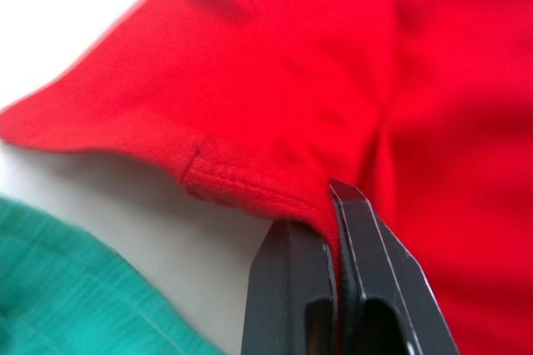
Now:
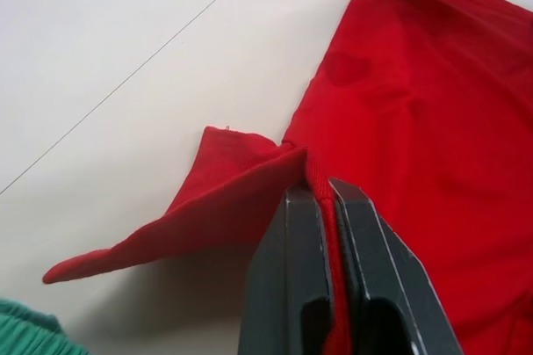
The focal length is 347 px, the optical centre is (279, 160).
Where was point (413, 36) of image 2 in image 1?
out of view
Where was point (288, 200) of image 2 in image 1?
on the gripper
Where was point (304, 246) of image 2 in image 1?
on the gripper
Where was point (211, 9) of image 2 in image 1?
out of view
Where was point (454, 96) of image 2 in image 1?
out of view
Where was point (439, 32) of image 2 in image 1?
out of view
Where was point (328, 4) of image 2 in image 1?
out of view
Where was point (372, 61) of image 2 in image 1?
out of view
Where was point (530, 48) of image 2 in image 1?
out of view
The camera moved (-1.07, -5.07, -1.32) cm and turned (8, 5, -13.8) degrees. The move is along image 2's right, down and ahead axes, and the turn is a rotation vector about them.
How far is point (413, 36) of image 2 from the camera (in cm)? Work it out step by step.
Match in image 1: out of view, so can't triangulate
Depth by eye ≈ 28.7 cm
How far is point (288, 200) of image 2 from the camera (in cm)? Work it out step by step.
Match in image 1: it moves with the camera, so can't triangulate
Depth by eye ≈ 7.3 cm
